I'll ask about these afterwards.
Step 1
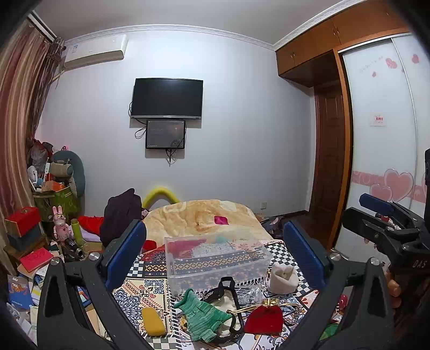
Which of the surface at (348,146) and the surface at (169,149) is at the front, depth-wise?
the surface at (348,146)
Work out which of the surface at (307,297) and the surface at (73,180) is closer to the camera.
the surface at (307,297)
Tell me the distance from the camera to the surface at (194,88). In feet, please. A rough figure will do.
5ft
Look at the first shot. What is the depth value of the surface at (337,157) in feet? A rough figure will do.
6ft
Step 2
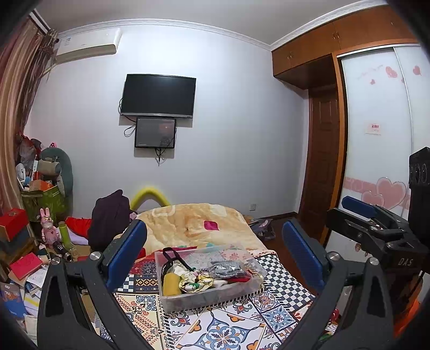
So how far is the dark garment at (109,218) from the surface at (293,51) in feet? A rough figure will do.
8ft
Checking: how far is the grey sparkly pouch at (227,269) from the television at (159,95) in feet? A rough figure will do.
5ft
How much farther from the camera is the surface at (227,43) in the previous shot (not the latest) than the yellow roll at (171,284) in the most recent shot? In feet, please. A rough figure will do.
4ft
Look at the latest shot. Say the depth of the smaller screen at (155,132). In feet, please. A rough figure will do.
5ft
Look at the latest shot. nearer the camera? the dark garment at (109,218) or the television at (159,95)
the dark garment
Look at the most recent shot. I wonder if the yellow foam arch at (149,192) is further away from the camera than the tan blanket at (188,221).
yes
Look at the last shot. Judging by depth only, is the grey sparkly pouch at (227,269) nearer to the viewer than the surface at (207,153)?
yes
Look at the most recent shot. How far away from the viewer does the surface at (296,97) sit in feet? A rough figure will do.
7ft
